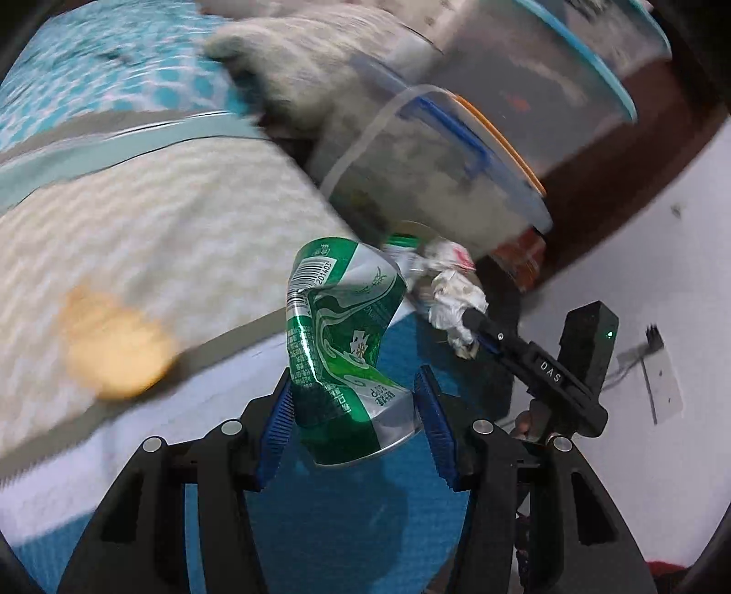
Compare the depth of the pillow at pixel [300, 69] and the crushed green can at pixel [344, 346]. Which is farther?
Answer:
It's the pillow.
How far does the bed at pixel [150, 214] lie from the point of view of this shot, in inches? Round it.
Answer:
Maybe 8 in.
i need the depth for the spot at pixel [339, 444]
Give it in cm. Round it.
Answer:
About 10 cm from the camera.
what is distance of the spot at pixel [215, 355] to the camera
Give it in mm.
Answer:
About 187 mm.
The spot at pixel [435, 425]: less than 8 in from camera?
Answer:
Yes.
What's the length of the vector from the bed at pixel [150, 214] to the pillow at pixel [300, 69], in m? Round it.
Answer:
roughly 0.40 m
